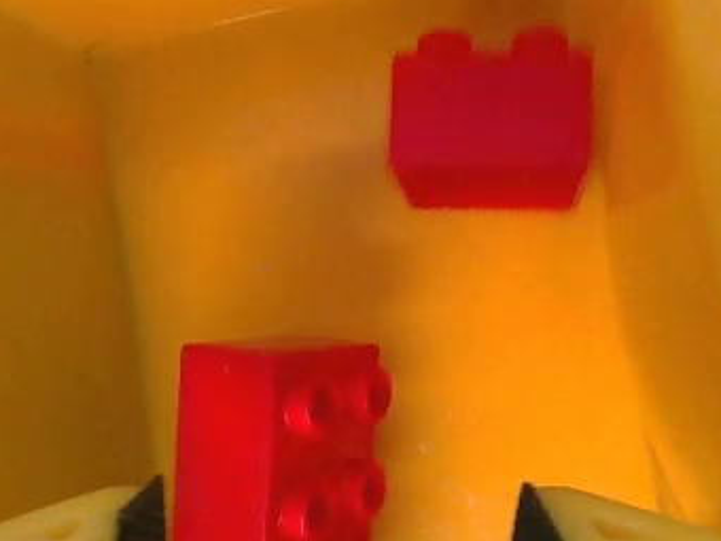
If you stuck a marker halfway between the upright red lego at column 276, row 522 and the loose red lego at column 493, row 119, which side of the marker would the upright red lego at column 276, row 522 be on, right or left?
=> left
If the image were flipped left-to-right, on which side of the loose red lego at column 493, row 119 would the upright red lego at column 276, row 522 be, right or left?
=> right
